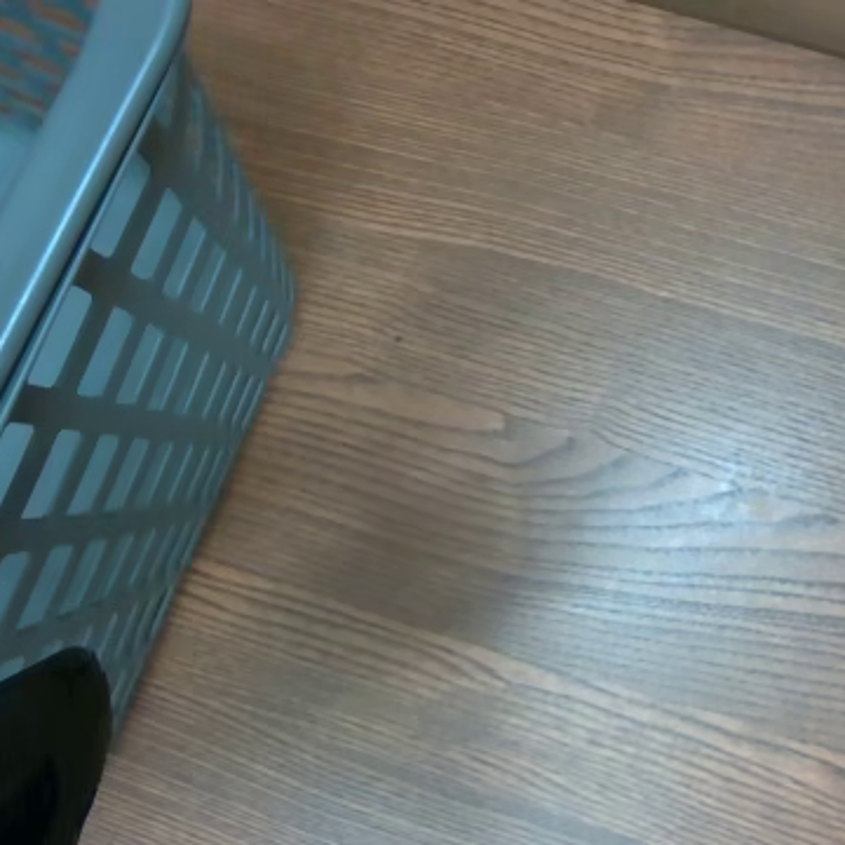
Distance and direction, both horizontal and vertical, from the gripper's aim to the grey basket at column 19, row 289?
9.4 centimetres to the left; 3.0 centimetres up
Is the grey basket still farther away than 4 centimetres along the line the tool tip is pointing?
Yes
